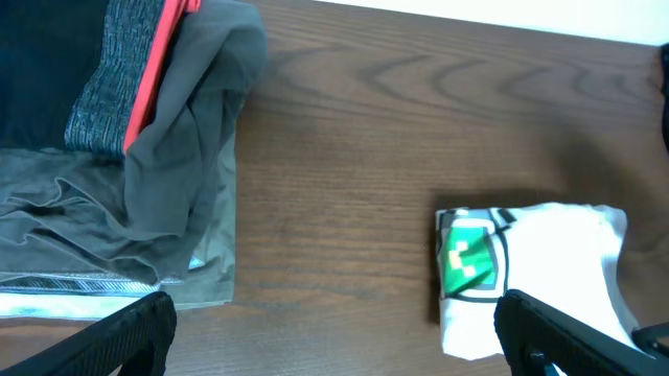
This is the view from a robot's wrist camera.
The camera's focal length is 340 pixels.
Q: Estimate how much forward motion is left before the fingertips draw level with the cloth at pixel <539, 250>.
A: ~194 millimeters.
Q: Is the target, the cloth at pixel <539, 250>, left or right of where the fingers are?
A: Right.
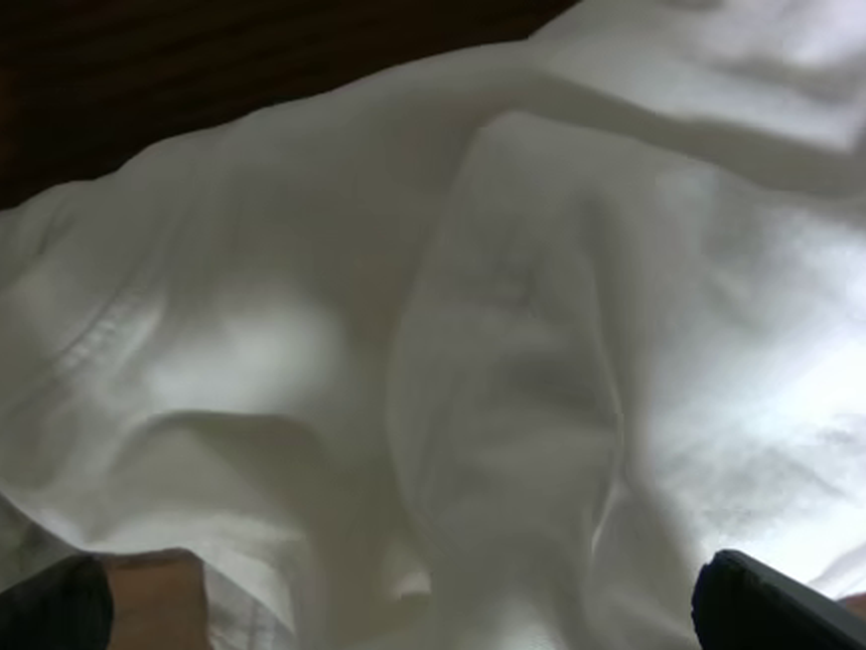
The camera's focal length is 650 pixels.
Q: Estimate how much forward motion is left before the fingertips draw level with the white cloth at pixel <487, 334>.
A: ~55 millimeters.
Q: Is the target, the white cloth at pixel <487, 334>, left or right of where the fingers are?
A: Right.
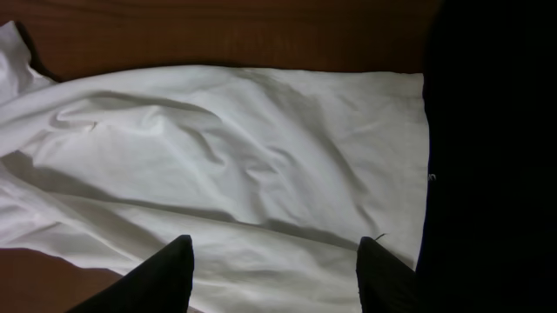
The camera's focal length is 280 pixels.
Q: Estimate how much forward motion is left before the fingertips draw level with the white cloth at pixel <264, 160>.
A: ~182 millimeters.
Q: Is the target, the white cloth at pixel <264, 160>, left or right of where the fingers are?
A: Left.
